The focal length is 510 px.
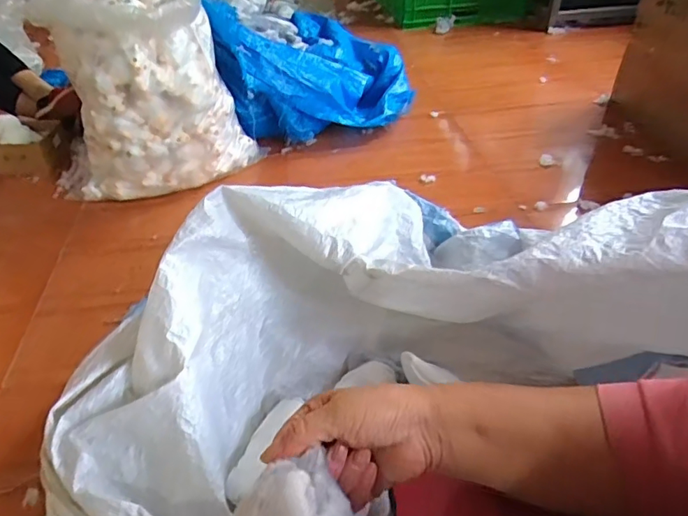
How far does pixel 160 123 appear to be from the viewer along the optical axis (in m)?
1.257

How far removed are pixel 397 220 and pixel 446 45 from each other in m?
1.579

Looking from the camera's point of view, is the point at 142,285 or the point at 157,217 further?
the point at 157,217

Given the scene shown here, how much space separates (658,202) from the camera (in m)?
0.754

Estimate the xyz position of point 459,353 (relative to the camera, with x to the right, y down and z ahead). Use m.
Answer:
(0.210, 0.174, 0.956)

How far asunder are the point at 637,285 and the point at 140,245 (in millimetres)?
1073

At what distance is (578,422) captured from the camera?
0.373m

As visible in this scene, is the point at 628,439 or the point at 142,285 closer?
the point at 628,439

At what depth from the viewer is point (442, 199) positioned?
143.6 centimetres

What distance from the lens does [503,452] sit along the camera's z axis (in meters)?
0.369

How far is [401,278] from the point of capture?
769mm

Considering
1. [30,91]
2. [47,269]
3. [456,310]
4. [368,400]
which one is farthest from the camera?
[30,91]

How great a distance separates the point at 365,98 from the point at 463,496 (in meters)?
1.610

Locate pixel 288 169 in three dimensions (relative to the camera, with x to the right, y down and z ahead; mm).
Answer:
(-173, -275, 1575)

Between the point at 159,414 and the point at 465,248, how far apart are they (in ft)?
2.099

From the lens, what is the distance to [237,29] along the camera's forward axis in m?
1.394

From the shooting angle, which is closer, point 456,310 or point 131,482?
point 131,482

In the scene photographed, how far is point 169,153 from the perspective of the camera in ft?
4.214

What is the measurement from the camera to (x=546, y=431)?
369 millimetres

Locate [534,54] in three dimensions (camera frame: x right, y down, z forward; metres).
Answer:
(0.776, -0.832, 2.086)

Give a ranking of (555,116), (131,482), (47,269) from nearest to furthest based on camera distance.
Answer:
(131,482), (47,269), (555,116)

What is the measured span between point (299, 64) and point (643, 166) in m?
1.042
